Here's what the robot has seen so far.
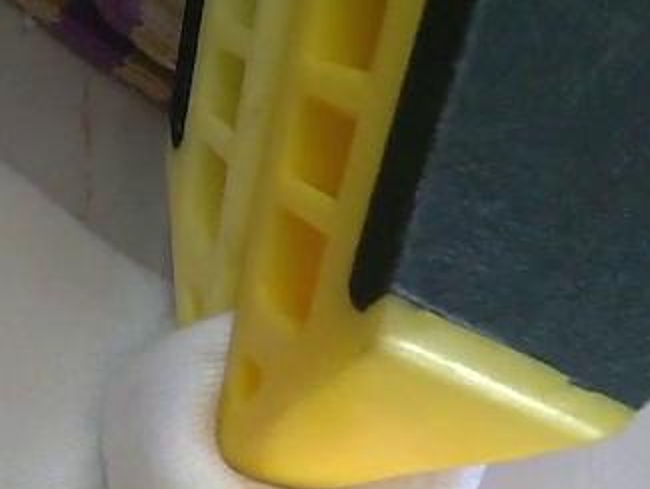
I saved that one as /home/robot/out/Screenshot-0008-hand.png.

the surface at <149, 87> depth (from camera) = 5.1 inches
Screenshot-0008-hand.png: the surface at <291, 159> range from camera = 2.9 inches
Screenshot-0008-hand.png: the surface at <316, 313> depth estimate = 2.7 inches
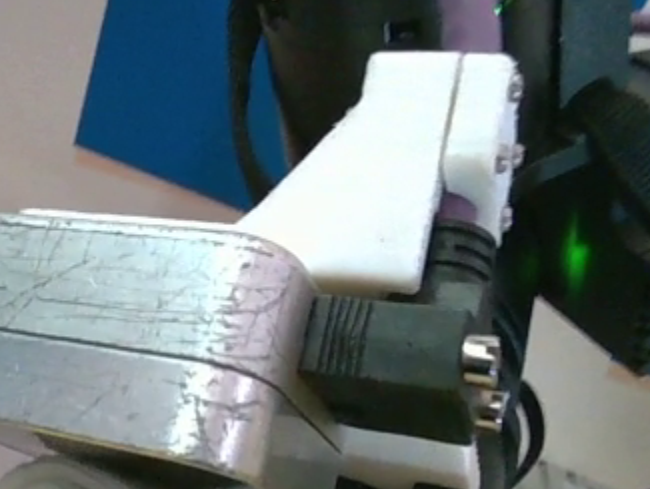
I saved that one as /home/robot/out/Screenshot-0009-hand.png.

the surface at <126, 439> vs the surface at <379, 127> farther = the surface at <379, 127>
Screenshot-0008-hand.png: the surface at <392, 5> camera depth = 2.4 inches
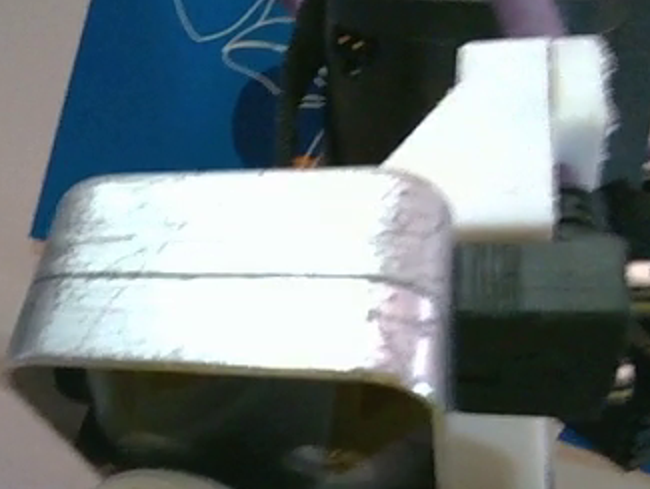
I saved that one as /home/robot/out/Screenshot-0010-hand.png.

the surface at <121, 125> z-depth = 27.9 inches
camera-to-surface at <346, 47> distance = 6.2 inches
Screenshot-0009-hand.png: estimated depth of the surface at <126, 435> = 2.6 inches
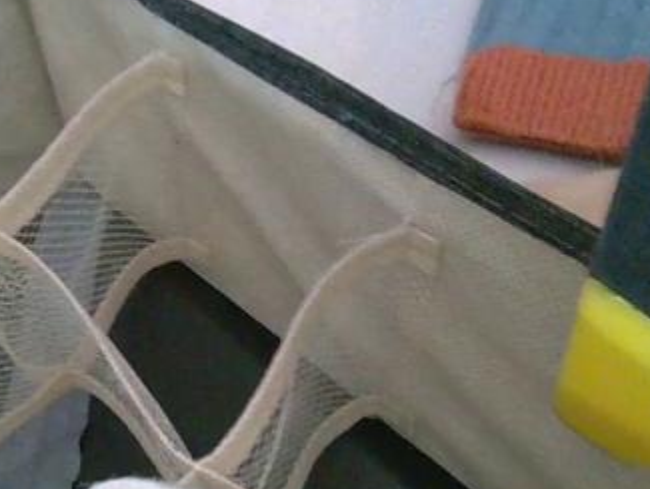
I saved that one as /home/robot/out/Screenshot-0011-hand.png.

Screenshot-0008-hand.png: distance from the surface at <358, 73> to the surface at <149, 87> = 2.9 inches
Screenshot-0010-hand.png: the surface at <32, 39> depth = 27.3 inches
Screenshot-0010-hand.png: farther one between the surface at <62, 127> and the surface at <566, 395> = the surface at <62, 127>
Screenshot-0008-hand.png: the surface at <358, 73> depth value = 2.6 inches
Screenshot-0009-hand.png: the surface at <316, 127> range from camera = 5.9 inches
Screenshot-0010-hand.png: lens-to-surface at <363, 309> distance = 2.6 inches
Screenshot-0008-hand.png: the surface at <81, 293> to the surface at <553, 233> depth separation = 1.9 inches
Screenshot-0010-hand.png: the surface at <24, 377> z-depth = 2.9 inches
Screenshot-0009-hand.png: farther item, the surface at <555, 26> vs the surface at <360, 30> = the surface at <555, 26>
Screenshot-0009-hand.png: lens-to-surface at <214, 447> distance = 2.6 inches
